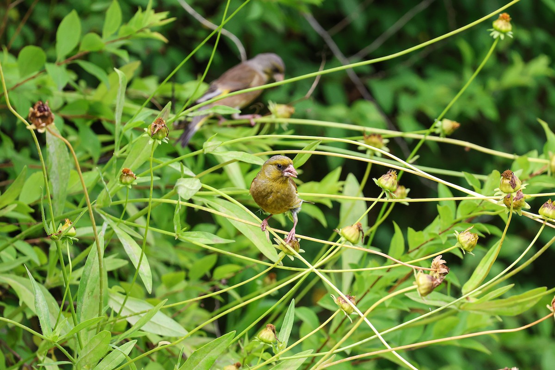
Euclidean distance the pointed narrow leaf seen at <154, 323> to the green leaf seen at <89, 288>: 3.5 inches
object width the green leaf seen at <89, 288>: 0.8 inches
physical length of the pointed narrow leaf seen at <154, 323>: 3.6 inches
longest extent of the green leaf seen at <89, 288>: 4.0 inches
